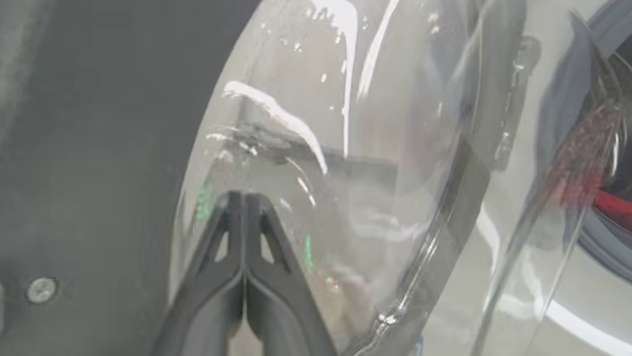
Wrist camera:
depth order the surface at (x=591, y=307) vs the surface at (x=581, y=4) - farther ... The surface at (x=591, y=307)
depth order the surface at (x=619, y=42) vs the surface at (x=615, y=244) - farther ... The surface at (x=615, y=244)
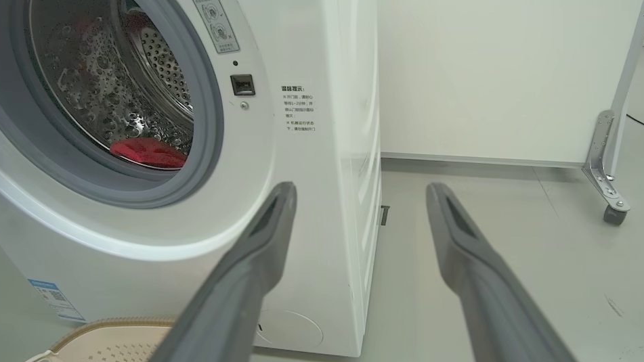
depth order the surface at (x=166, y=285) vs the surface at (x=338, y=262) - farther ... The surface at (x=166, y=285)
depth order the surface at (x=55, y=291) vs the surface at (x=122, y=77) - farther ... The surface at (x=122, y=77)
